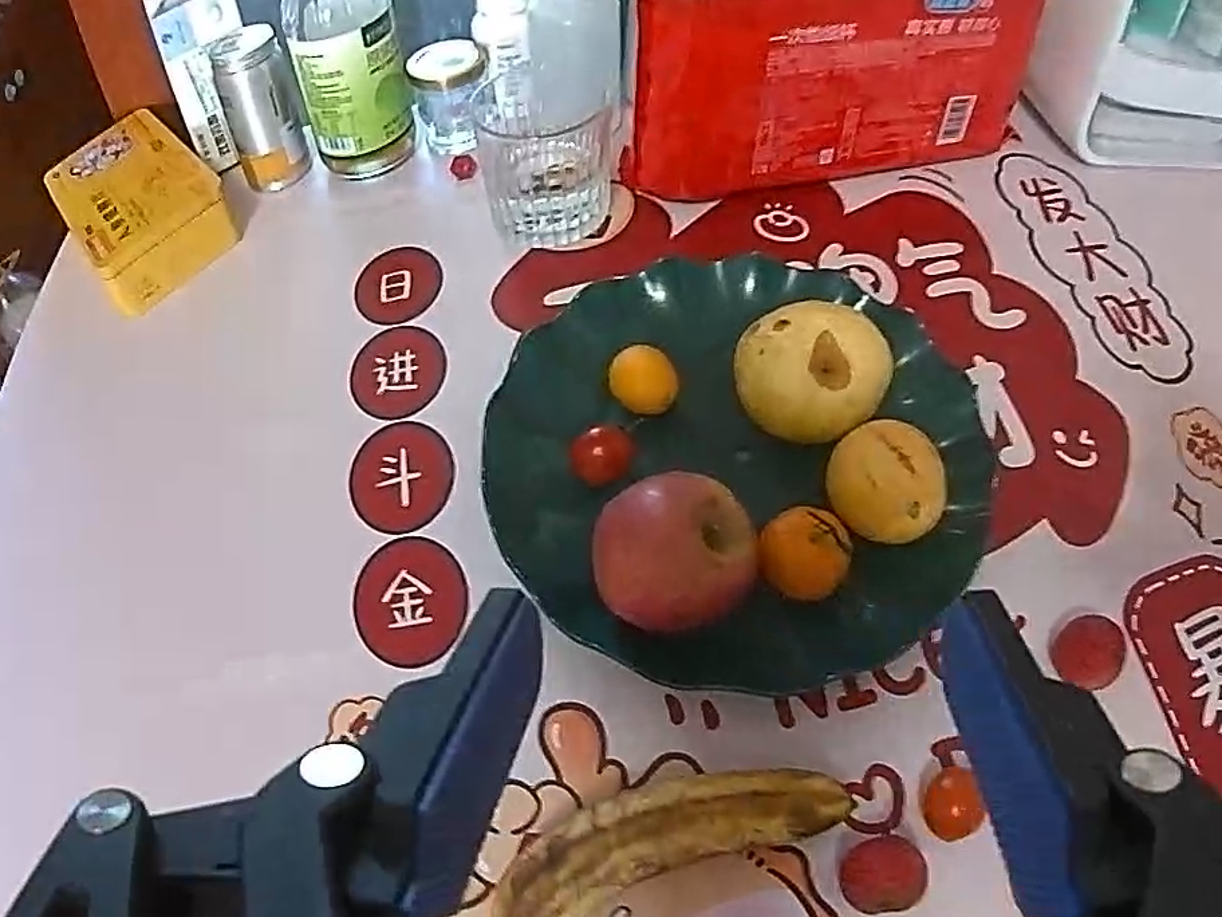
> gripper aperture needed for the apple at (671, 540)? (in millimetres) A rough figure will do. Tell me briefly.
Close to 64 mm.
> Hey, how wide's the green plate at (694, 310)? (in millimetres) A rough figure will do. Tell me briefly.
Around 236 mm across.
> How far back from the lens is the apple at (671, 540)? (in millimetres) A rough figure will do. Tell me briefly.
Around 308 mm.
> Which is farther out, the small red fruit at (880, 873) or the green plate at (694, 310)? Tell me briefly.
It's the green plate.
